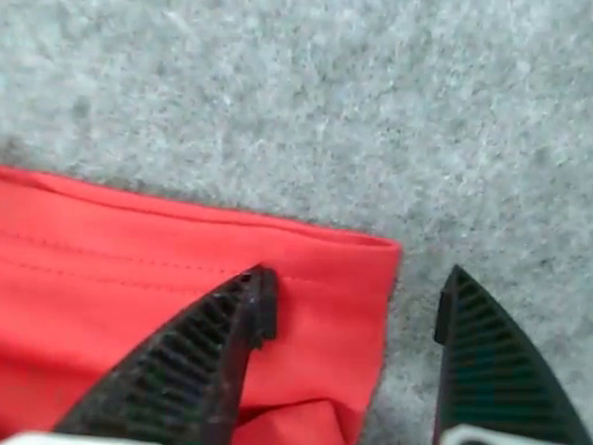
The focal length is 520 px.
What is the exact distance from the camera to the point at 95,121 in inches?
4.63

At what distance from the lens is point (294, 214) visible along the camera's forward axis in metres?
0.123

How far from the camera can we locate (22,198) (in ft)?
0.394

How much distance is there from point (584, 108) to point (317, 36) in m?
0.060

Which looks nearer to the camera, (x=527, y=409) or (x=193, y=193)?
(x=527, y=409)

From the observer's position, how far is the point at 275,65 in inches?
4.44

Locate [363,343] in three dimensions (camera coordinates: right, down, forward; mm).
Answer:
(16, 30, 129)

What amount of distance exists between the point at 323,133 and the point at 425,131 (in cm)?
2.3

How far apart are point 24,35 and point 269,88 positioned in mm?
53

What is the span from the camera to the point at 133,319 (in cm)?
12.6

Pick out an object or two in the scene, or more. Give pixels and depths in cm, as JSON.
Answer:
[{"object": "red shirt", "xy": [118, 277], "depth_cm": 12.5}]

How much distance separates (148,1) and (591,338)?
0.130 m

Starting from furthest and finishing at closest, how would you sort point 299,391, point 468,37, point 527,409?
point 299,391
point 468,37
point 527,409

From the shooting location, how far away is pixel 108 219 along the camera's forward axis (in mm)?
121

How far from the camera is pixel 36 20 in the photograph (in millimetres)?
111

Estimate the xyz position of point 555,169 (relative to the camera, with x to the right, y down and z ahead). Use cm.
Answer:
(5.9, -1.2, 11.8)

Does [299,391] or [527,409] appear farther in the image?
[299,391]

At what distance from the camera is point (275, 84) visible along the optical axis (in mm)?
114
